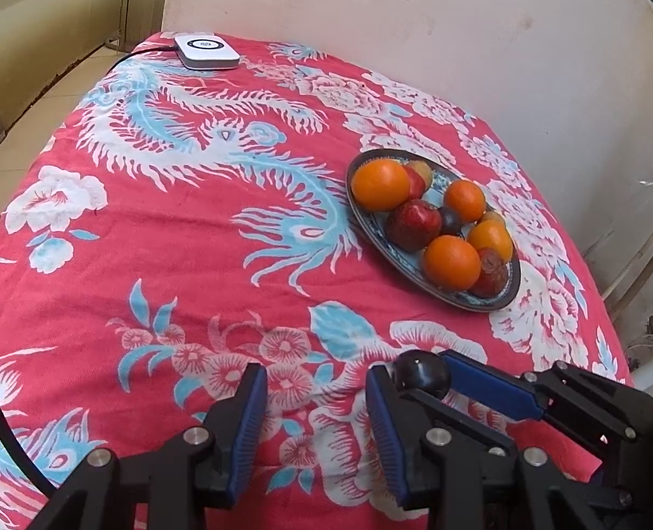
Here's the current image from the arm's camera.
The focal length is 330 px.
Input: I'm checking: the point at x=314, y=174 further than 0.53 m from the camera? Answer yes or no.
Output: no
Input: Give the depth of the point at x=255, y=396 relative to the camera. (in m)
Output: approximately 0.097 m
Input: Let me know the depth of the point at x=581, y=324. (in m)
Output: approximately 0.250 m
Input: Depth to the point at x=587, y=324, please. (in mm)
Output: approximately 256 mm
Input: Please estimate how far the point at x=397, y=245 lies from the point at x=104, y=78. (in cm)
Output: approximately 31.2 cm
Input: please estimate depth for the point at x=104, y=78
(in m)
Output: approximately 0.230 m
